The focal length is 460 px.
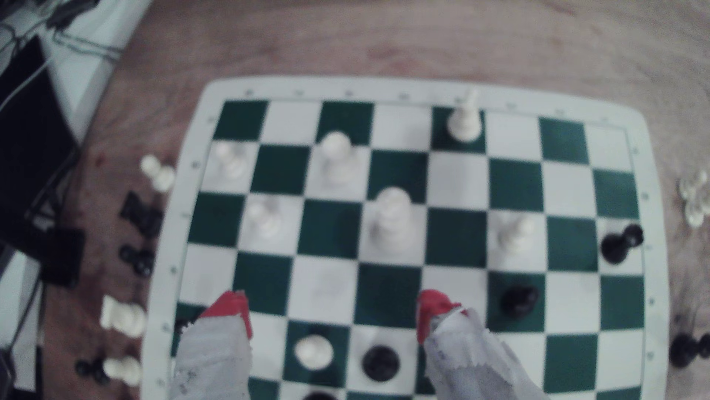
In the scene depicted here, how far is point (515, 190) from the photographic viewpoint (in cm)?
27.8

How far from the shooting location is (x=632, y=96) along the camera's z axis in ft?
1.01

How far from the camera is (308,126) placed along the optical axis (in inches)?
11.96

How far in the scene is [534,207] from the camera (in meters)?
0.27

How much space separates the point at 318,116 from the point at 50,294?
0.839ft

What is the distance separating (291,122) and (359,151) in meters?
0.05

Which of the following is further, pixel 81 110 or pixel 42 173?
pixel 81 110

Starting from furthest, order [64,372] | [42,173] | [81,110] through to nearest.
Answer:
[81,110] → [42,173] → [64,372]

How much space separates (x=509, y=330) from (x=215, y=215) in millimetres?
195

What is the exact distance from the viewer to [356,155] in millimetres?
293

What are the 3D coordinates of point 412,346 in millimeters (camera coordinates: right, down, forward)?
(22, 76, 244)

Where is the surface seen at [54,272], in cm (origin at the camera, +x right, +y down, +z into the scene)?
(-24.3, 4.9, 26.1)

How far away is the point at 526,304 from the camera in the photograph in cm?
22.7

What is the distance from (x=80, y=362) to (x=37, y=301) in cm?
10.4

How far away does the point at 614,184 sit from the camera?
27.7 centimetres

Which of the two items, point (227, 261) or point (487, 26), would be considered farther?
point (487, 26)

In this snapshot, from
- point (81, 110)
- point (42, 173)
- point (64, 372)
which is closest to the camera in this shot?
point (64, 372)

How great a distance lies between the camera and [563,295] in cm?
25.0

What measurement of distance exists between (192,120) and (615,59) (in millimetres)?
353

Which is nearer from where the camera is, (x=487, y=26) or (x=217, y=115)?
(x=217, y=115)

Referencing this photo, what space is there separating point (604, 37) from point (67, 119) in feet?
1.64

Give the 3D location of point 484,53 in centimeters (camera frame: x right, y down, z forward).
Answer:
(8.6, -12.0, 32.6)

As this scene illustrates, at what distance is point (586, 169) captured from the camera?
0.28m
